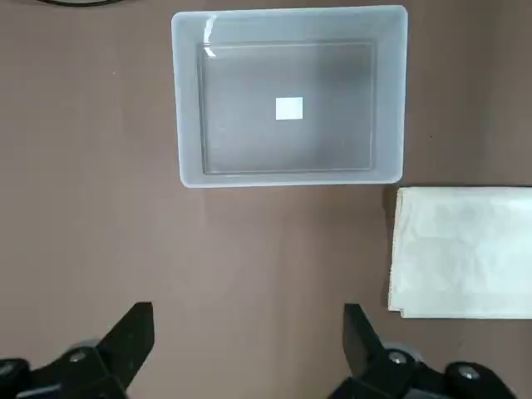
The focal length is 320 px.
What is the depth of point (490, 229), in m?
0.561
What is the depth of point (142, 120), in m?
0.557
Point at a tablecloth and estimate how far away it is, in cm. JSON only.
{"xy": [461, 250], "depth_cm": 56.8}
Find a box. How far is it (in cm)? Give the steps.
Pixel: (189, 109)
Edge pixels: (175, 99), (404, 94)
Size in the image = sqrt((404 - 175)**2 + (99 - 94)**2) = 229 px
True size ~ 32.4 cm
Distance = focal length * true size / size in the image = 320 * 32.4 / 229 = 45.3 cm
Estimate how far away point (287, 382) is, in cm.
62.3
